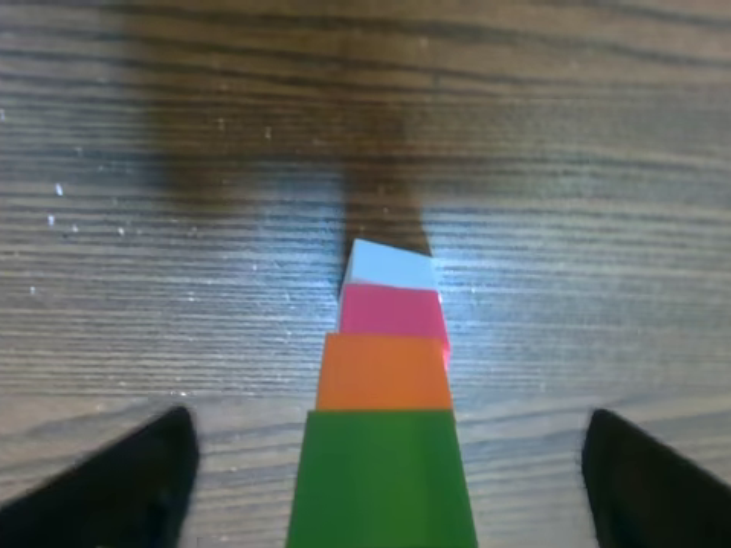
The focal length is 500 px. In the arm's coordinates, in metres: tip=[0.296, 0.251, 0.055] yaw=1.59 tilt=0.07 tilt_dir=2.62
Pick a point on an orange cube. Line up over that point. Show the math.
Orange cube: pixel (383, 373)
Going straight down, the gripper lands at: (387, 281)
Gap right in the image ~ -0.002 m
Gap up in the image ~ 0.011 m, after correcting for the viewing angle (in raw pixels, the point is below the landing spot)
Image right, in the arm's axes = (cos(yaw), sin(yaw)) = (cos(1.59), sin(1.59)) = (-0.019, 1.000)
Image up, in the arm's axes = (-sin(yaw), cos(yaw)) = (-1.000, -0.019)
Move = gap right * image right + gap up * image up = -0.002 * (-0.019, 1.000) + 0.011 * (-1.000, -0.019) = (-0.011, -0.002) m
Target = tip + move = (0.296, 0.251) + (-0.011, -0.002) = (0.285, 0.249) m
Distance to move = sqrt((-0.011)**2 + (-0.002)**2) = 0.011 m
Already lined up (within 0.02 m)? 0.011 < 0.02, so yes
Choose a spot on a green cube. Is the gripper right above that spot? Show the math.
Green cube: pixel (380, 493)
Going straight down, the gripper lands at: (387, 281)
Gap right in the image ~ -0.003 m
Gap up in the image ~ 0.008 m, after correcting for the viewing angle (in raw pixels, the point is below the landing spot)
Image right, in the arm's axes = (cos(yaw), sin(yaw)) = (cos(1.59), sin(1.59)) = (-0.019, 1.000)
Image up, in the arm's axes = (-sin(yaw), cos(yaw)) = (-1.000, -0.019)
Move = gap right * image right + gap up * image up = -0.003 * (-0.019, 1.000) + 0.008 * (-1.000, -0.019) = (-0.008, -0.003) m
Target = tip + move = (0.296, 0.251) + (-0.008, -0.003) = (0.288, 0.248) m
Distance to move = sqrt((-0.008)**2 + (-0.003)**2) = 0.009 m
Lined up (within 0.02 m)? 0.009 < 0.02, so yes
